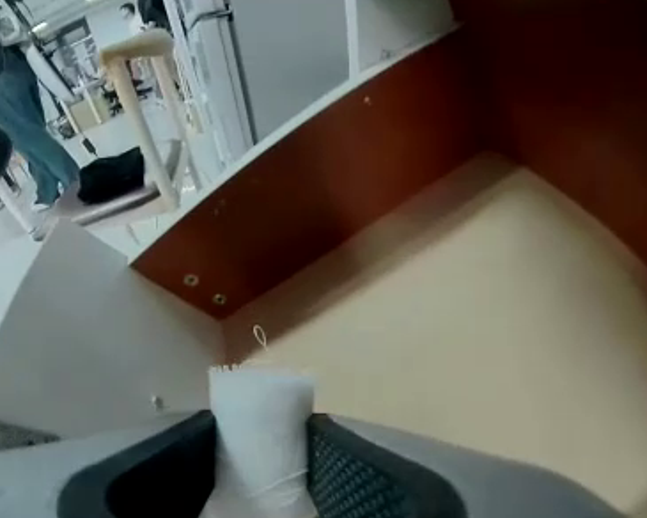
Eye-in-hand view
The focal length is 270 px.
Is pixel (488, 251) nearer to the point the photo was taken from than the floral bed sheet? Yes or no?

not in this picture

the depth at pixel (282, 180)?

about 6.5 in

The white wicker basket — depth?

no white wicker basket in this image

At which pixel can you see a small white roll, and how far away, in inches?

(261, 446), 3.4 in

Say the depth of pixel (447, 155).

about 7.9 in

